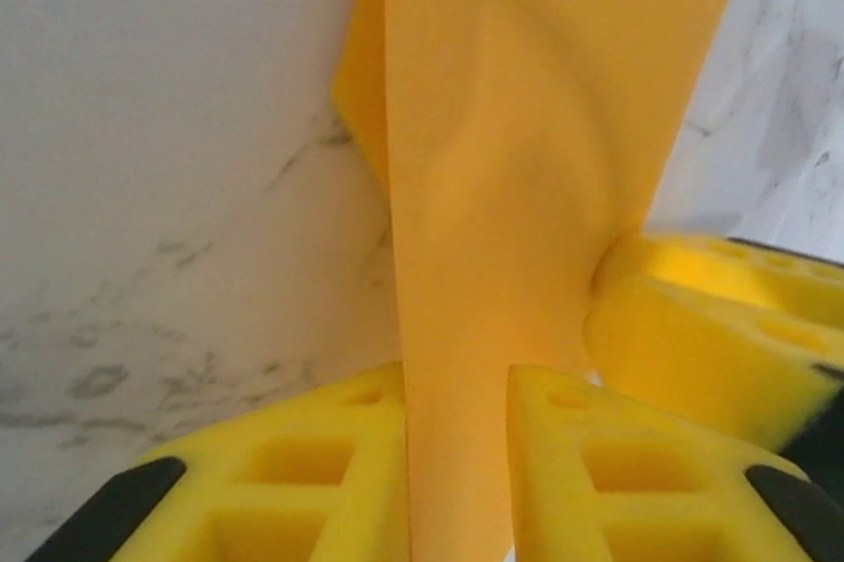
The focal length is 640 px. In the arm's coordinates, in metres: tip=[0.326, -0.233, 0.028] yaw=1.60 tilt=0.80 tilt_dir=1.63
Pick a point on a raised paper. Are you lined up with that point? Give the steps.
Raised paper: at (513, 133)
Where the gripper would land if lowered straight down: (399, 347)
Gap right in the picture ≈ 0.028 m
Gap up in the picture ≈ 0.029 m
Picture right, in the arm's axes = (cos(yaw), sin(yaw)) = (cos(1.60), sin(1.60)) = (-0.029, 1.000)
Picture up, in the arm's axes = (-sin(yaw), cos(yaw)) = (-1.000, -0.029)
Move = gap right × picture right + gap up × picture up = 0.028 × (-0.029, 1.000) + 0.029 × (-1.000, -0.029) = (-0.030, 0.027) m
Goal = tip + move = (0.326, -0.233) + (-0.030, 0.027) = (0.296, -0.206) m
Distance to move = √((-0.030)² + 0.027²) = 0.040 m
Lined up (within 0.02 m)? 0.040 ≥ 0.02, so no
